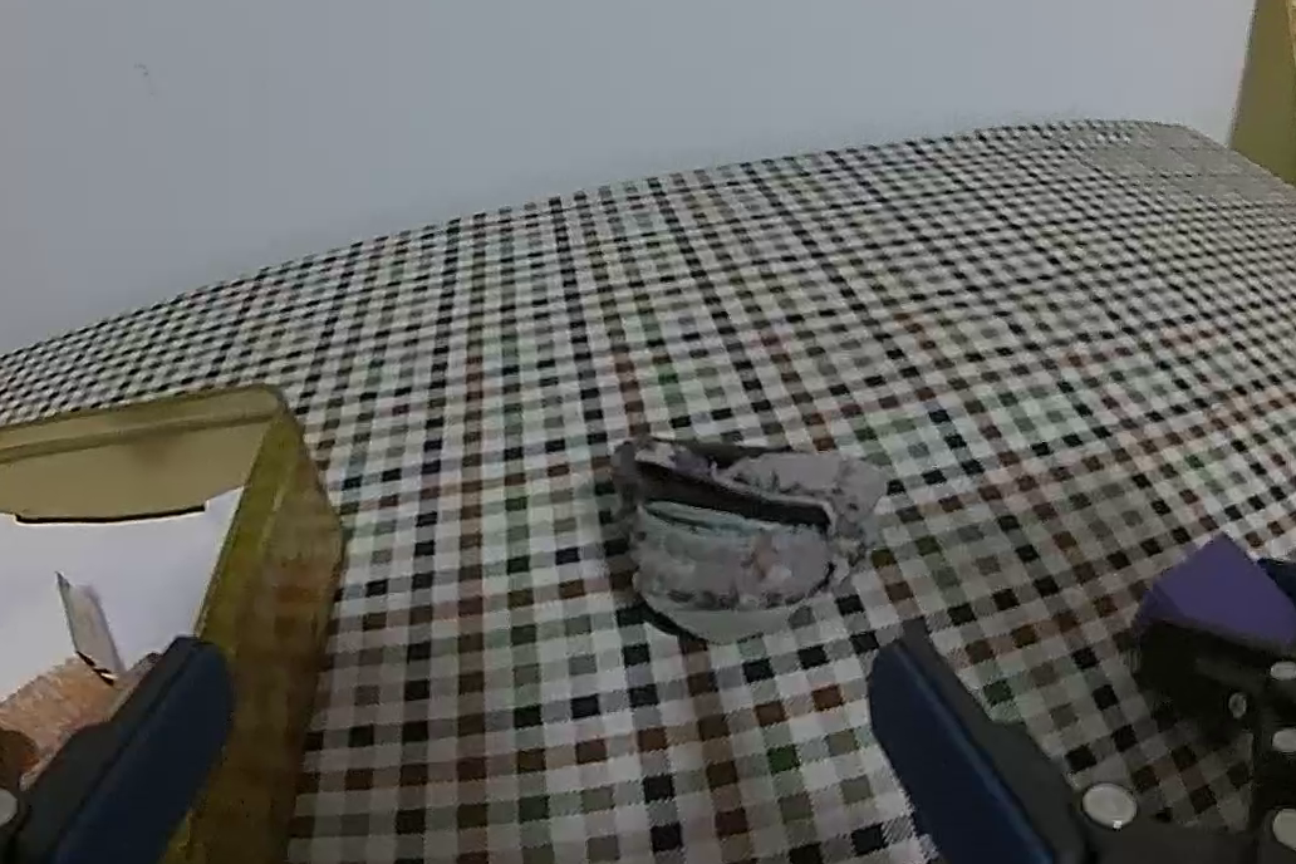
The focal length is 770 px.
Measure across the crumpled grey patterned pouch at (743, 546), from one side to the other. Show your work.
Actual size: about 4.4 cm
Edge pixels: (738, 638), (750, 445)
Size in the image = sqrt((750 - 738)^2 + (638 - 445)^2) = 193 px
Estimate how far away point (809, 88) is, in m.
0.375
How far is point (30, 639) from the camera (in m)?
0.146
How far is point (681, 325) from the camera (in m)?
0.269
